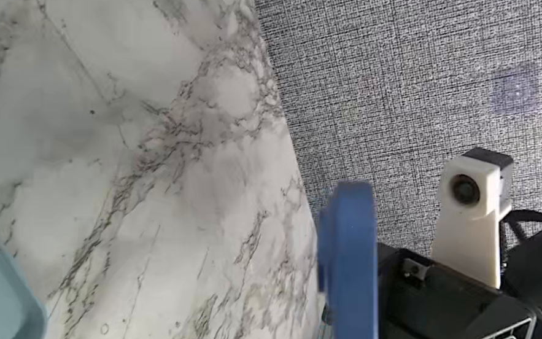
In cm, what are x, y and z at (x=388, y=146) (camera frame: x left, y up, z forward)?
(-19.3, 3.4, 64.1)

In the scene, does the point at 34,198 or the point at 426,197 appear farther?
the point at 426,197

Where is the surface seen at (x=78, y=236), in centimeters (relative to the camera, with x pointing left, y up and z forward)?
(9.9, -3.3, 24.2)

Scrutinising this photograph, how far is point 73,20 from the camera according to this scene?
262 millimetres

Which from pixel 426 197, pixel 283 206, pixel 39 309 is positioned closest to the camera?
pixel 39 309

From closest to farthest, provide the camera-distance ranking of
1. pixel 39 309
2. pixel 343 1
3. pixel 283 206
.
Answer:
1. pixel 39 309
2. pixel 283 206
3. pixel 343 1

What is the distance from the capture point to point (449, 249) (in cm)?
26.9

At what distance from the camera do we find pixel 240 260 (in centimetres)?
40.4

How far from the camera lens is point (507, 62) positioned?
1.780ft

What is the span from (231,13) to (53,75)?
26.6 centimetres

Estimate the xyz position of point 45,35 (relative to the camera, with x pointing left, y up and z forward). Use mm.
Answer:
(116, 67, 243)

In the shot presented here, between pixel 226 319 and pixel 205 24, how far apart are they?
0.257 meters

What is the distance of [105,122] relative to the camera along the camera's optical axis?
27.2cm

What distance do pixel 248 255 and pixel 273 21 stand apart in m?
0.349

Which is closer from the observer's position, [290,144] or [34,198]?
[34,198]

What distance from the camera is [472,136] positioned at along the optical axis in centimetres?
59.4

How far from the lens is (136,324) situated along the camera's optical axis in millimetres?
269

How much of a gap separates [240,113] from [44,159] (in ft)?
0.806

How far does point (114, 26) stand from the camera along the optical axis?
0.961 feet

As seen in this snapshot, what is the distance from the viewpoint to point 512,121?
0.569m

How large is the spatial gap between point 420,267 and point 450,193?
0.058m

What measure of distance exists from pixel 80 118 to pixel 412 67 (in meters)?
0.473

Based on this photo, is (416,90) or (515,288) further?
(416,90)
